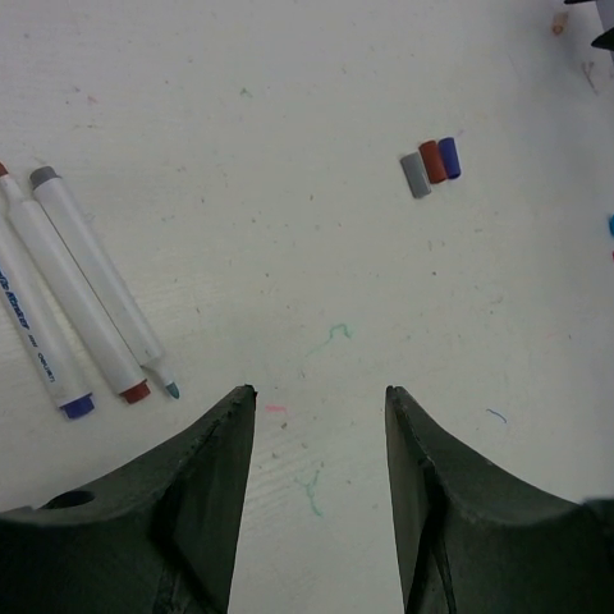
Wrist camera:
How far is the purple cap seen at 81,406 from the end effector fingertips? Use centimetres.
Looks like 11.5 centimetres.
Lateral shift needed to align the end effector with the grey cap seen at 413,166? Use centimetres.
About 5.2 centimetres to the right.
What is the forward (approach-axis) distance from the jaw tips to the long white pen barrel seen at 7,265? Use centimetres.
6.3 centimetres forward.
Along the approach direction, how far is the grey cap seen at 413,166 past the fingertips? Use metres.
Roughly 0.230 metres.
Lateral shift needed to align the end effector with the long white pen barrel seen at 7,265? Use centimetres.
About 12.8 centimetres to the left.
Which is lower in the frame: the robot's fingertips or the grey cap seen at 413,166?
In the frame, the robot's fingertips appear lower than the grey cap seen at 413,166.
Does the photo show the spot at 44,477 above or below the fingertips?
In the photo, the spot at 44,477 is below the fingertips.
